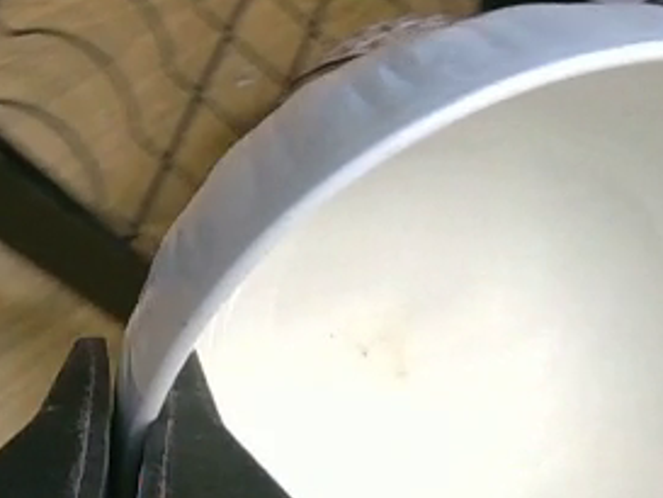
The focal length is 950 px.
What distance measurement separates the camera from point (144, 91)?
0.39 meters

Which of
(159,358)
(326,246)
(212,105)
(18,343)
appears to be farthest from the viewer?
(212,105)

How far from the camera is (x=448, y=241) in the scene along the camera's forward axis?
6.76 inches

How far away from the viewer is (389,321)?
0.18 metres

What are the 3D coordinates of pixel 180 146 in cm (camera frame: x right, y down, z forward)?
(-6.3, -4.3, 39.4)

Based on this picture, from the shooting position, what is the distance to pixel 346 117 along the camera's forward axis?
0.11 meters

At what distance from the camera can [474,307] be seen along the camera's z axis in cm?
17.9

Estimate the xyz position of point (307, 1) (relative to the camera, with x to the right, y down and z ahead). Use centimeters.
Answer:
(-1.2, -11.6, 44.9)

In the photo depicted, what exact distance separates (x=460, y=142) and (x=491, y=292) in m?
0.03

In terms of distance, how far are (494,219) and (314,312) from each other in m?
0.04

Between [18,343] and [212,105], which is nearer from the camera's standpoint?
[18,343]

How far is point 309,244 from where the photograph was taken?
0.536ft

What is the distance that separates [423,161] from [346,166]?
6.3cm

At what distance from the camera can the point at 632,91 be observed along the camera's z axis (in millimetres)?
144

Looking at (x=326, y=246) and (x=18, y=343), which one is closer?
(x=326, y=246)

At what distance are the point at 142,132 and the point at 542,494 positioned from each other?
256mm

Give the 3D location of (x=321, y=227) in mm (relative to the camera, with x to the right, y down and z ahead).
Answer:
(-2, -4, 162)

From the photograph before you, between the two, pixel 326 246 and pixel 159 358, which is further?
pixel 326 246

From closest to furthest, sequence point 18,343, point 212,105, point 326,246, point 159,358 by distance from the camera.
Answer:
point 159,358 → point 326,246 → point 18,343 → point 212,105

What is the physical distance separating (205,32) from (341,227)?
27.3 centimetres

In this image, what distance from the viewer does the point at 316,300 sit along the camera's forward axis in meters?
0.17

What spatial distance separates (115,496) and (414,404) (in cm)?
10.3

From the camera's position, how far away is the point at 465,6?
525mm
